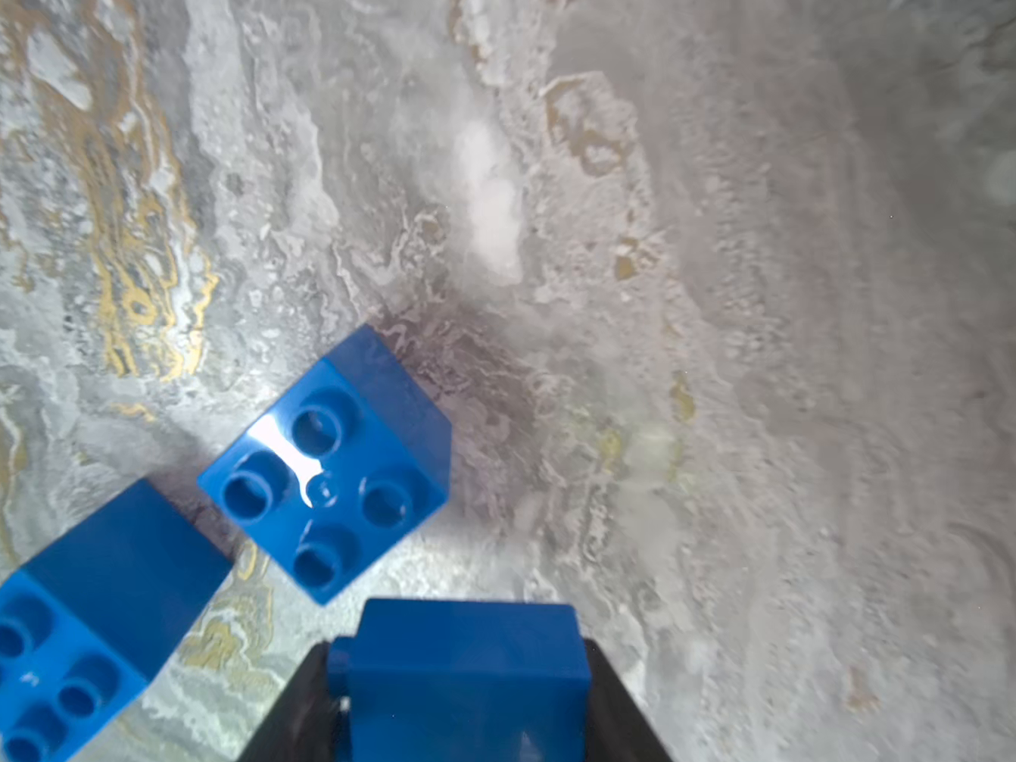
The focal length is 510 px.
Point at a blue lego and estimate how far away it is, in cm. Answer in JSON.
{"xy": [74, 635], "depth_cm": 9.5}
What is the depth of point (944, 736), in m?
0.145
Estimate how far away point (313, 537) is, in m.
0.087
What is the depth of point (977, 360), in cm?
12.1
